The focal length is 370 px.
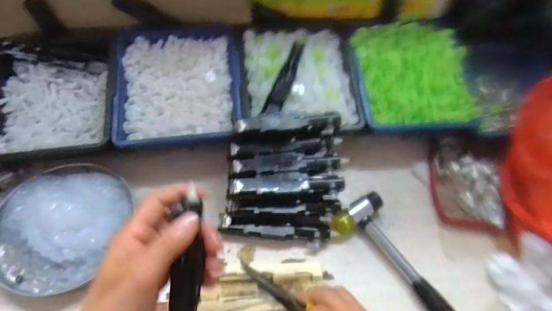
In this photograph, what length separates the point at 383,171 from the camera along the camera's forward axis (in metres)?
0.46

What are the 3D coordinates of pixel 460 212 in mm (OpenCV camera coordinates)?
(222, 68, 439)

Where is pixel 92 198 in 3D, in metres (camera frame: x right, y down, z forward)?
(-0.200, 0.047, 0.400)

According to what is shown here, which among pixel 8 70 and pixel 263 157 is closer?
pixel 263 157

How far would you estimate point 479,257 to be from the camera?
1.303ft

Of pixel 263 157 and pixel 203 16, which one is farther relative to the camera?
pixel 203 16

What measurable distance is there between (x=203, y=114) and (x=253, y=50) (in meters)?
0.11

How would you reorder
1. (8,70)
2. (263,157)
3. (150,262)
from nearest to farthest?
(150,262) → (263,157) → (8,70)

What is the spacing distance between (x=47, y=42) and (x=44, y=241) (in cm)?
25.2

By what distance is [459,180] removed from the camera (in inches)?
18.08

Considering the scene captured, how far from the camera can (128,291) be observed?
0.769 ft

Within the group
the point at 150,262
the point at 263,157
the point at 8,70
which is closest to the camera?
the point at 150,262

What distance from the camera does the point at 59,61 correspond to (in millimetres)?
469

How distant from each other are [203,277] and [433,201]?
294 millimetres

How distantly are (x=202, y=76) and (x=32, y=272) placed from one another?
282mm

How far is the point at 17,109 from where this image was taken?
1.434 ft

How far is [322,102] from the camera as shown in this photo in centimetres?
44.6

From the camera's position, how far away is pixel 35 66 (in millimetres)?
458

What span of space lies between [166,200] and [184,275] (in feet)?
0.20

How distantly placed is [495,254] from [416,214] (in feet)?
0.29

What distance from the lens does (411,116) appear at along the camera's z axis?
1.479 feet

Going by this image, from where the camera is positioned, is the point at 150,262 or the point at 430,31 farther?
the point at 430,31

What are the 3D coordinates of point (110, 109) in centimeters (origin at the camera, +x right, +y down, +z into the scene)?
(-19.1, -5.3, 42.2)
